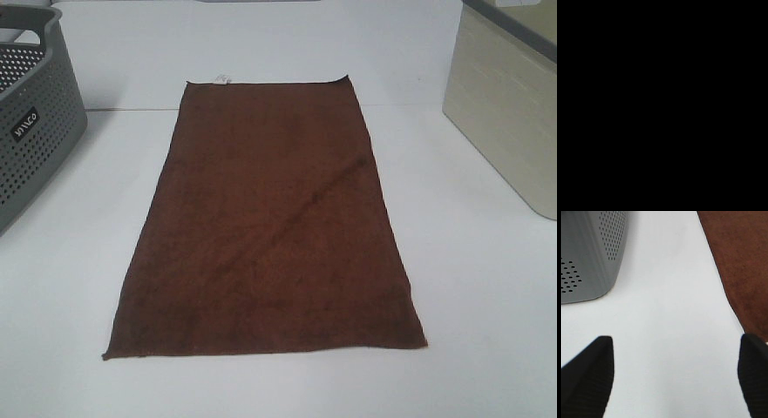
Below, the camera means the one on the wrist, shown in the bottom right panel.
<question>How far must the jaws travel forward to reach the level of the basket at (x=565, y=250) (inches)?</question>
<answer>10.2 inches</answer>
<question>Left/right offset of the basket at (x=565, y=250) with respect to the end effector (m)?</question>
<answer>Left by 0.142 metres</answer>
